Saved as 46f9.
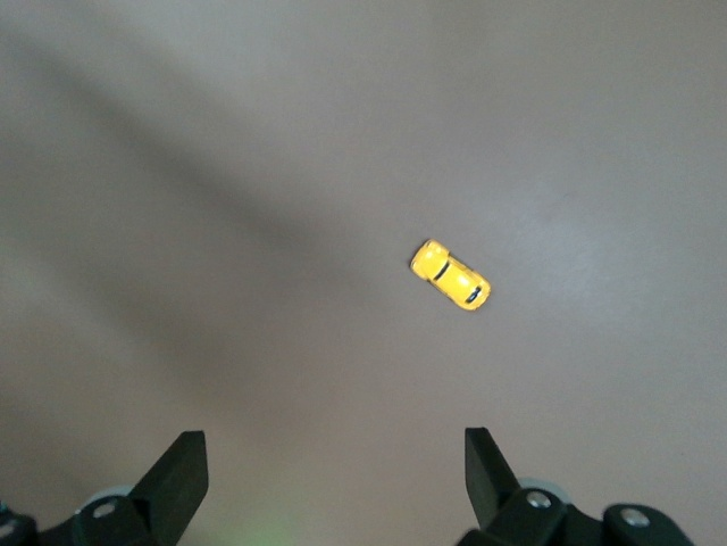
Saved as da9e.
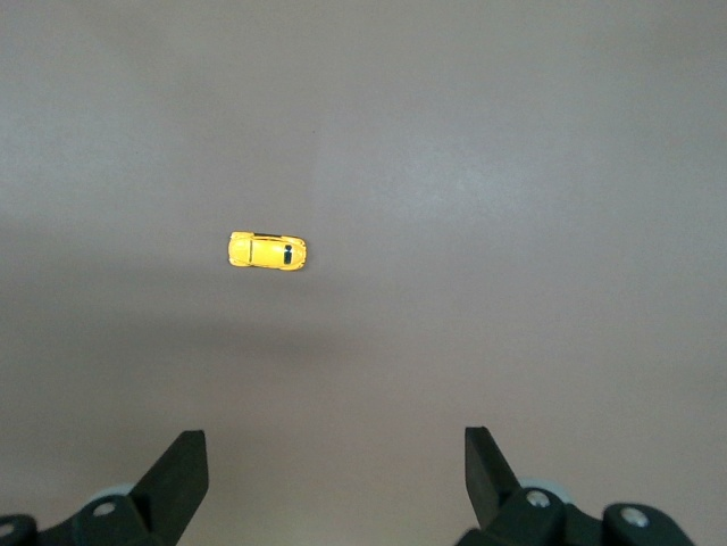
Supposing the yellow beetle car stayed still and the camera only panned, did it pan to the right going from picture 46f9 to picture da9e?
yes

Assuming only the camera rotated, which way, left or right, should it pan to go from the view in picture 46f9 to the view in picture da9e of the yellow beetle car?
right

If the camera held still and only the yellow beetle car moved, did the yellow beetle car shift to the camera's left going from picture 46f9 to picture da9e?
yes

